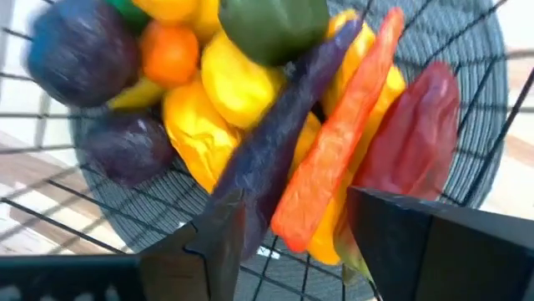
The orange chilli near [335, 159] - right of the hand or not?

yep

Determine the displacement, expressed in the gripper frame, that brings the fingertips to the long purple aubergine near [279, 125]. I need it in mm. Roughly is fine. Just the number. Positive means right and up and forward.

(-6, +17, +47)

How far forward is the orange chilli near [335, 159], measured from the fingertips along where the gripper points? I need it in mm. Roughly is fine. Just the number.

45

